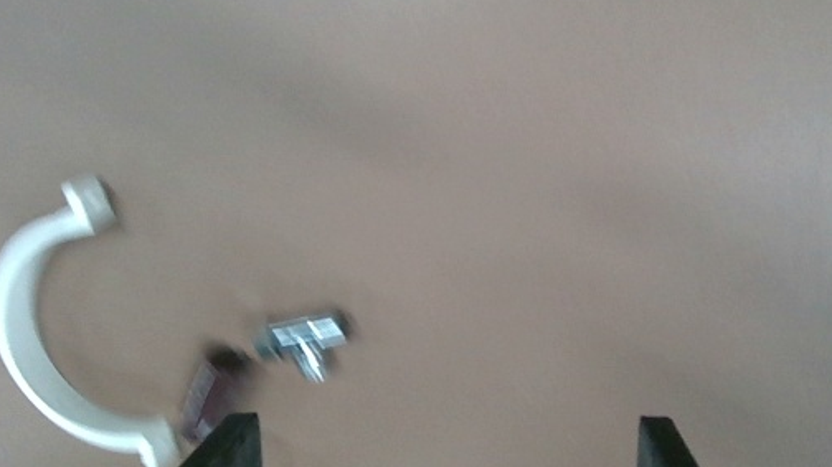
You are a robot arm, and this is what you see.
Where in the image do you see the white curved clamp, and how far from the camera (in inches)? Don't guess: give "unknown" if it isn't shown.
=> 17,322, 17 inches
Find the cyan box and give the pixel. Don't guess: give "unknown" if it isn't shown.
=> unknown
